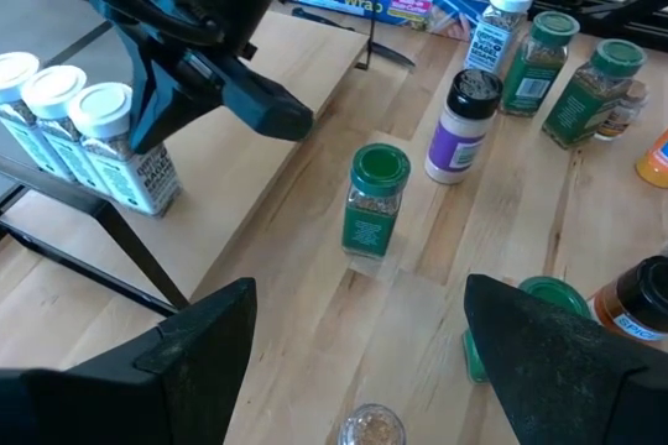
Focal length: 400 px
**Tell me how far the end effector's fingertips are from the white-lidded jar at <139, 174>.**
Approximately 25.2 cm

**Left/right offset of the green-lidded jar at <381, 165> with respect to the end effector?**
Right: 3.6 cm

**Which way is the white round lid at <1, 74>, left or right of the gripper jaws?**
Left

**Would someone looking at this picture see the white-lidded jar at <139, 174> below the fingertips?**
No

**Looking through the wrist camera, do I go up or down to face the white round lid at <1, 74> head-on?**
Up

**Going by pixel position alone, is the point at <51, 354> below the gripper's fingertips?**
Yes

